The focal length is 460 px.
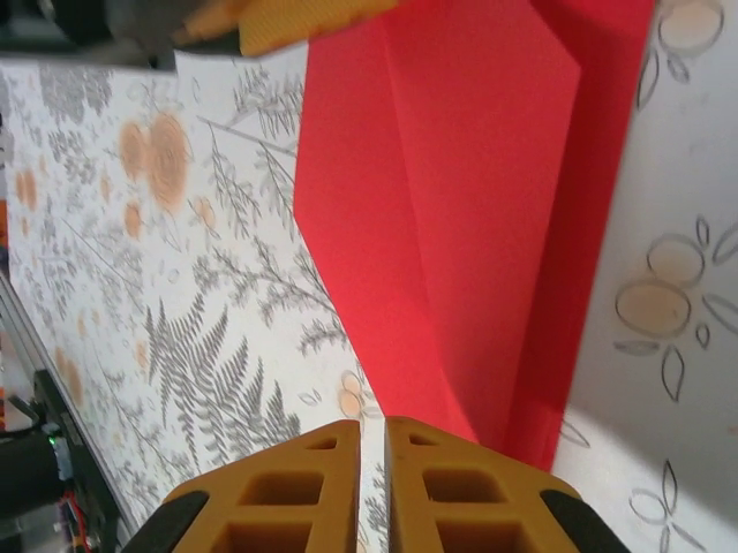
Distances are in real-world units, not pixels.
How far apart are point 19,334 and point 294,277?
531mm

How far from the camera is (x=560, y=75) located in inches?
3.69

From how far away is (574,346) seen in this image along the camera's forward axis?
99 millimetres

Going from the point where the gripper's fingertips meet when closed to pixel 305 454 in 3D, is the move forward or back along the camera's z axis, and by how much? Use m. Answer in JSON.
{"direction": "back", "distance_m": 0.018}

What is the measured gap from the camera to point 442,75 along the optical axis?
0.113 meters

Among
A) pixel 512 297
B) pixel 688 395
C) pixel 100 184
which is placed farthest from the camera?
pixel 100 184

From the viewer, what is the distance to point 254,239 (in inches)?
7.01

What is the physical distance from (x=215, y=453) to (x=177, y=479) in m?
0.058

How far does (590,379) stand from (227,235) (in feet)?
0.485

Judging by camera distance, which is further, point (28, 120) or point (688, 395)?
point (28, 120)

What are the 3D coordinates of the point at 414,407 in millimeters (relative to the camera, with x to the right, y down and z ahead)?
(13, 38, 132)

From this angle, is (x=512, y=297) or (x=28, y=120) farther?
(x=28, y=120)

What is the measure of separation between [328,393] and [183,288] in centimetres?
10.7

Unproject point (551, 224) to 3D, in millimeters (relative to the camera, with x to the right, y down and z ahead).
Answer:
(40, -11, 99)

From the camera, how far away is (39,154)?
380mm

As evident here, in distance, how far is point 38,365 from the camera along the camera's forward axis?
474mm

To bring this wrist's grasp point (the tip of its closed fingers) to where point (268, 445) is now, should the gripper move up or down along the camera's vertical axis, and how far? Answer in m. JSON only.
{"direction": "down", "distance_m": 0.037}

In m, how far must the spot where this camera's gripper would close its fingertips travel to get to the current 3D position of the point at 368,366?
0.050

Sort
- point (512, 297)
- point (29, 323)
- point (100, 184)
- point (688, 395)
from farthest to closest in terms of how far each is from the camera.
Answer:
point (29, 323) > point (100, 184) > point (512, 297) > point (688, 395)

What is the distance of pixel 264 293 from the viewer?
0.582ft

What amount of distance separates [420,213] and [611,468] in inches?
2.93

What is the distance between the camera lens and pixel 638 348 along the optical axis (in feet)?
0.299

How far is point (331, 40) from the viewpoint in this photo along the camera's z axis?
0.454 feet

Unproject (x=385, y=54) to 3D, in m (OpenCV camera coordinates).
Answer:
(0.004, -0.061, 0.125)

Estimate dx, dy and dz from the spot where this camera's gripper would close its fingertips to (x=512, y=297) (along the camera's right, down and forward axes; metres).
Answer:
(0.033, -0.029, 0.014)

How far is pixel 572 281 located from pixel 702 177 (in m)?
0.030
